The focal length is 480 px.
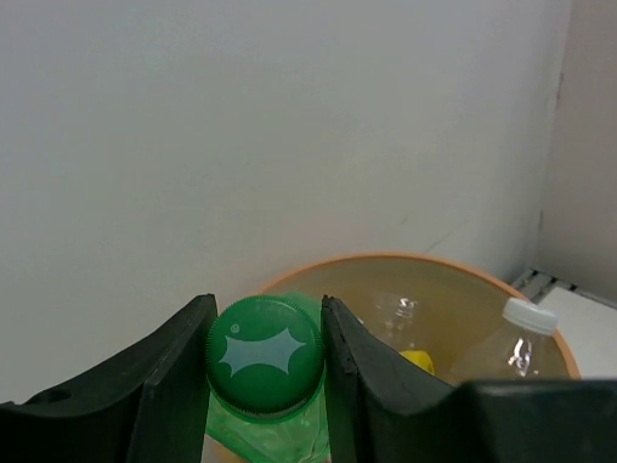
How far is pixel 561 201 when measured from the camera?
753mm

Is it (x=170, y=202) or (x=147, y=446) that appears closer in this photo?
(x=147, y=446)

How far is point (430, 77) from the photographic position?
1.591ft

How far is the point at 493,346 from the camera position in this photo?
0.322 m

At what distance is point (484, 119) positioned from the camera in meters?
0.581

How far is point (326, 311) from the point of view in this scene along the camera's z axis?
0.419 ft

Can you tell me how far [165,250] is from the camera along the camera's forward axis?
0.333m

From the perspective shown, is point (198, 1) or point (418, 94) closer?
point (198, 1)

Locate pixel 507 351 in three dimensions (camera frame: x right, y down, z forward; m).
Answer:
(0.130, 0.079, 0.313)

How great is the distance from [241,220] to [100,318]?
12.6cm

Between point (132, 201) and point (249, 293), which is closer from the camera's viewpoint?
point (132, 201)

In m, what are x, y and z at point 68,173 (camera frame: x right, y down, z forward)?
(-0.141, -0.034, 0.273)

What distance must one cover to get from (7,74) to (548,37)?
619 millimetres

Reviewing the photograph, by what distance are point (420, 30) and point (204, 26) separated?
0.232 m

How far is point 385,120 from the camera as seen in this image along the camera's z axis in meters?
0.458

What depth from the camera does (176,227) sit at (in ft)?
1.097

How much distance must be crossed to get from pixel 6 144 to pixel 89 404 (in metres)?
0.235
